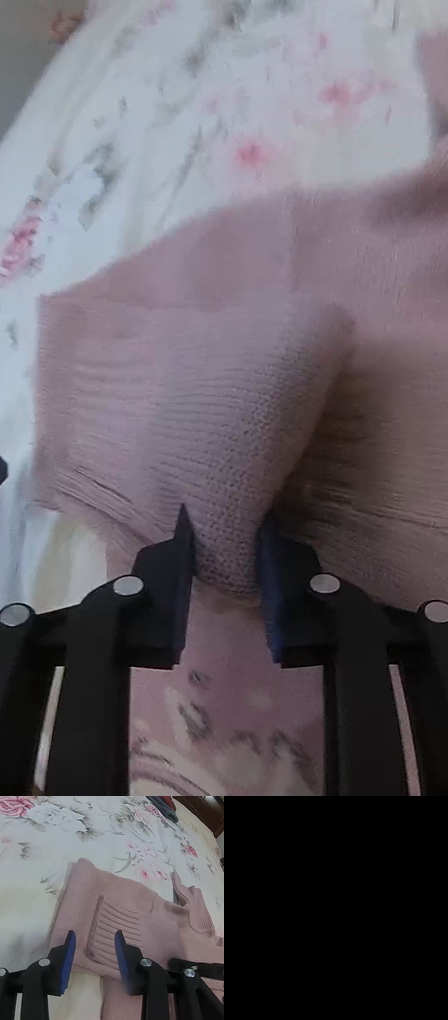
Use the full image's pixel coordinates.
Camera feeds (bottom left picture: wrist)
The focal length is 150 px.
Q: What's the depth of point (102, 968) in this frame in millimeters? Roughly is fine.
A: 156 millimetres from the camera.
Q: how much further is point (26, 924) than point (12, 990) from the cam
Report lengths in millimeters. Roughly is fine.
A: 75 millimetres more distance.
Q: Tell me which of point (101, 836) and point (44, 902) sits nearer to the lens.
A: Point (44, 902) is closest.
Q: Please tell me the depth of point (201, 824) as seen from the camera. Report lengths in millimeters. Roughly is fine.
A: Maybe 1070 millimetres.
Q: Taking depth into account, what's the distance between point (204, 943) and point (44, 902) in millimeters? Roughly is fine.
A: Around 390 millimetres, point to point.
Q: Depth reading at point (204, 943) in millimeters? Roughly is fine.
A: 335 millimetres, roughly.
